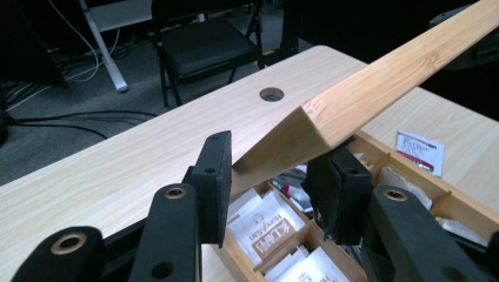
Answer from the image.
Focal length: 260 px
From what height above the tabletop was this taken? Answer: approximately 0.308 m
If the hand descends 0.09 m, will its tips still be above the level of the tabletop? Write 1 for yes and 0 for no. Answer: 1
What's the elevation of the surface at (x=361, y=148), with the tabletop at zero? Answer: approximately 0.060 m
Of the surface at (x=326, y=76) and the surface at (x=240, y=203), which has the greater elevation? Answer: the surface at (x=240, y=203)
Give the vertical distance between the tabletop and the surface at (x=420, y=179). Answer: approximately 0.068 m
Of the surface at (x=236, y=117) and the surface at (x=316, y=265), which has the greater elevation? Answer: the surface at (x=316, y=265)
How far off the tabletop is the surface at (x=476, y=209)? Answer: approximately 0.073 m
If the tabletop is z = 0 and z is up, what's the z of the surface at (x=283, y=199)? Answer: approximately 0.074 m
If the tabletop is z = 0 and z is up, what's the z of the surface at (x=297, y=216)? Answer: approximately 0.070 m
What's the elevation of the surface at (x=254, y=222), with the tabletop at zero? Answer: approximately 0.066 m
